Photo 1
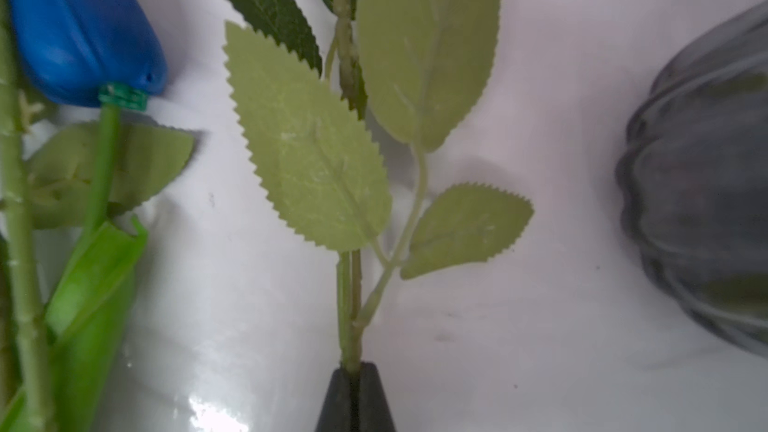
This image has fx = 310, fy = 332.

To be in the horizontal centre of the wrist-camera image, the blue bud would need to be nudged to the right.
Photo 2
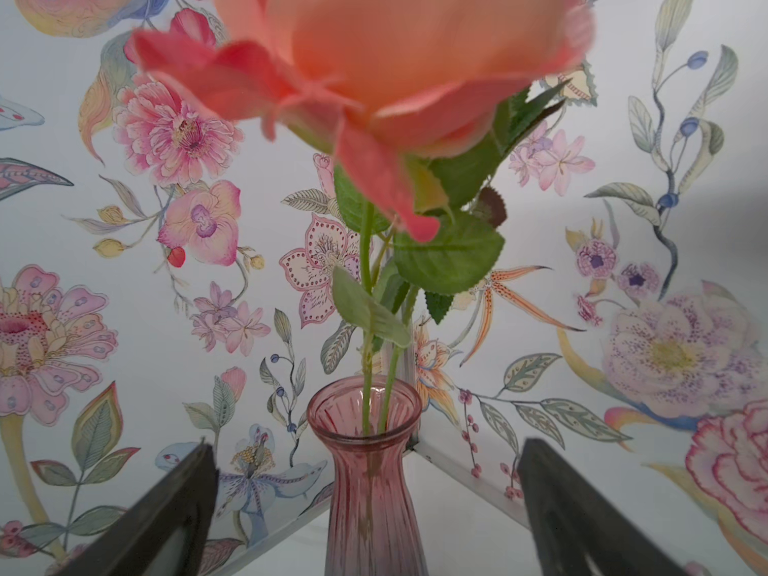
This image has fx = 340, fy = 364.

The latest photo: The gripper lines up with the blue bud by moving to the right.
